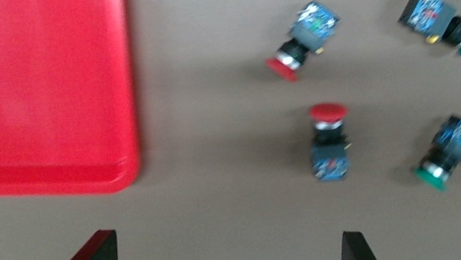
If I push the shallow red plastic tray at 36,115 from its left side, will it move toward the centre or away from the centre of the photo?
Toward the centre.
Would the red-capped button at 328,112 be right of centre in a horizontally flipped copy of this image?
No.
